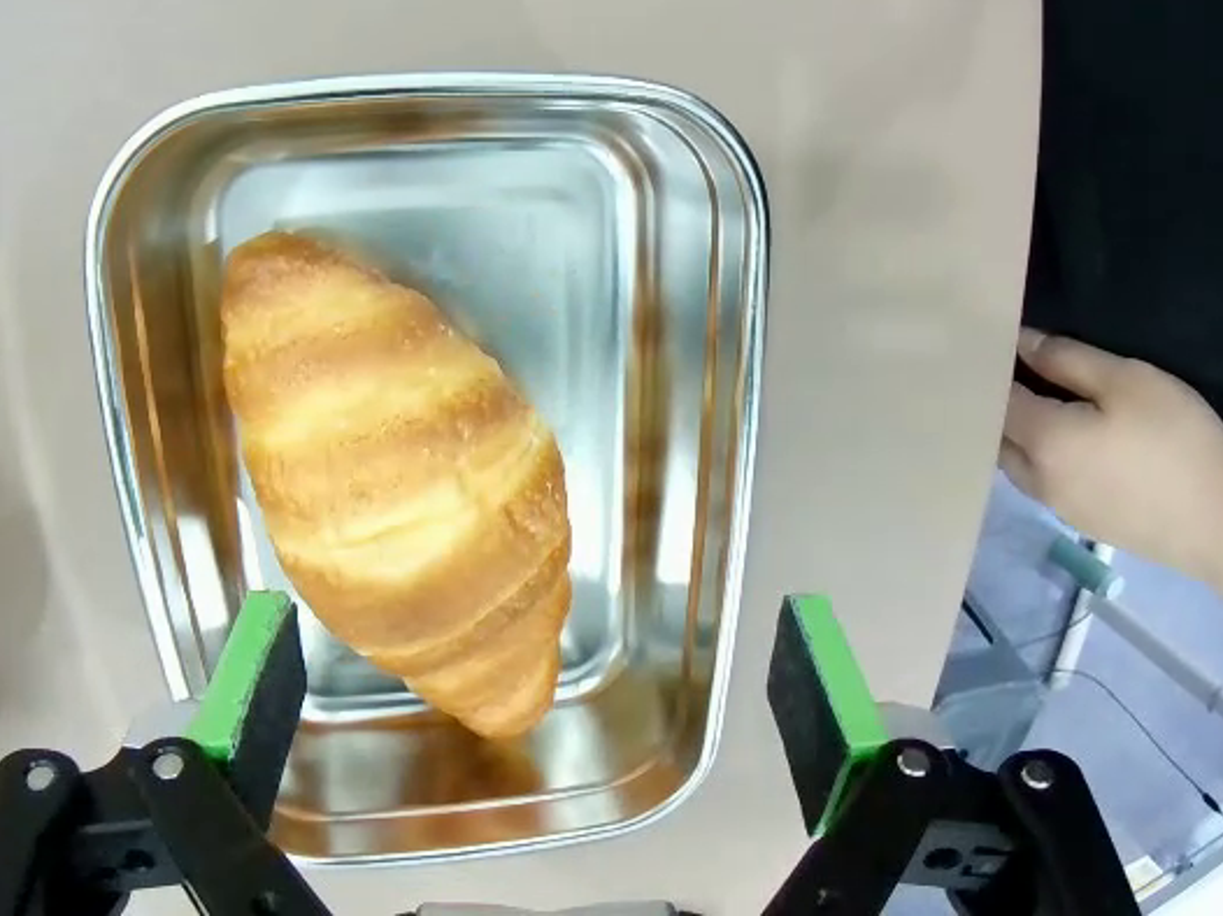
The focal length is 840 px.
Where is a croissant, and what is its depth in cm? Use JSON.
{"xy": [408, 475], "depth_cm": 16.7}
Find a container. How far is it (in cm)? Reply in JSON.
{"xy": [577, 217], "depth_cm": 20.3}
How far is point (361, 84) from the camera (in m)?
0.14
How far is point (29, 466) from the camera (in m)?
0.20
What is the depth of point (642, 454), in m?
0.21
